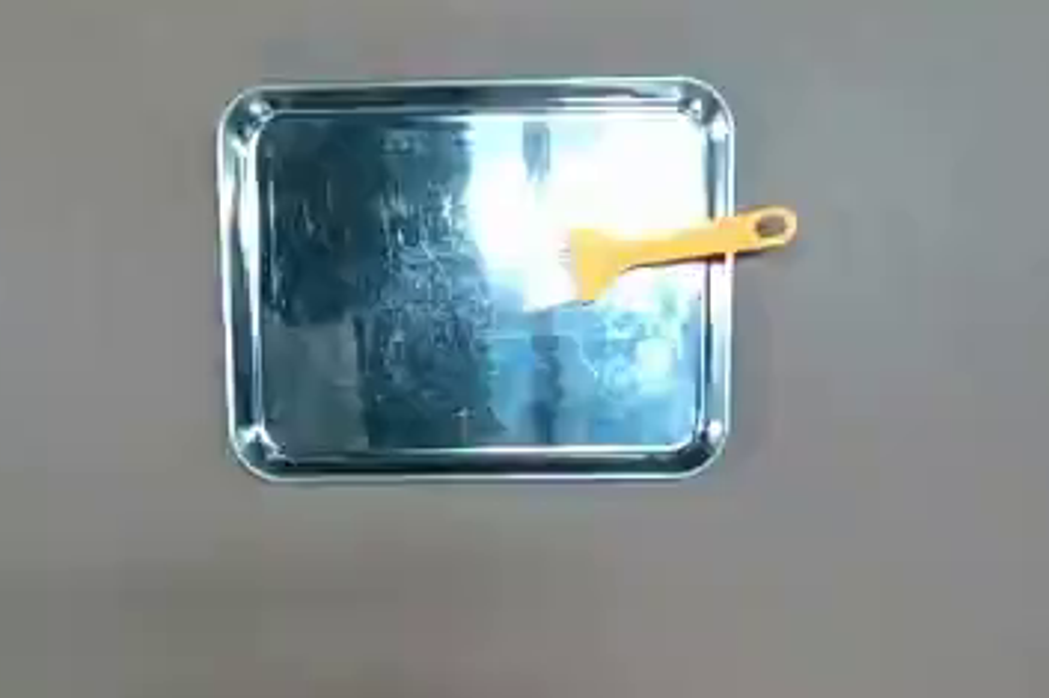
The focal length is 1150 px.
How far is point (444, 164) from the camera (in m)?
0.607
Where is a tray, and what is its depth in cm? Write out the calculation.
Pixel: (476, 444)
Edge pixels: (224, 277), (729, 277)
Apparent size = 729 - 224 = 505 px
Actual size: about 26.8 cm
Distance = focal length * actual size / apparent size = 1150 * 26.8 / 505 = 61.0 cm
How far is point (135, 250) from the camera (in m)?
0.619
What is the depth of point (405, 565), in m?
0.639
